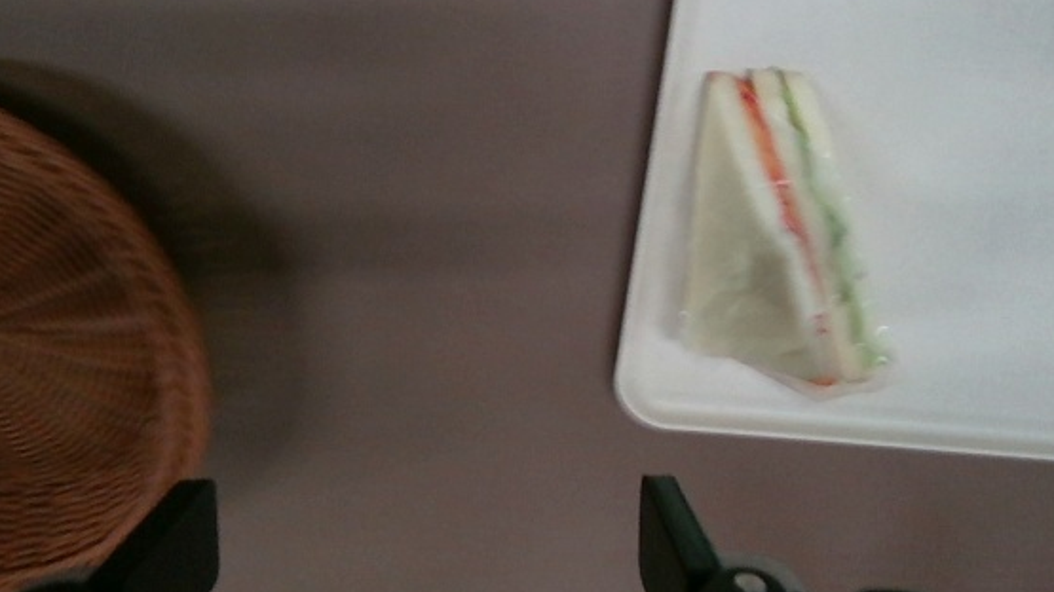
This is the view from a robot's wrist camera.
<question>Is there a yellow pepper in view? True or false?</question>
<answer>False.</answer>
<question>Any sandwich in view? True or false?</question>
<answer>True.</answer>
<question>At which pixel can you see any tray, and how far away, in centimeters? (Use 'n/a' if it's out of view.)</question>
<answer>982,128, 36.2 centimeters</answer>
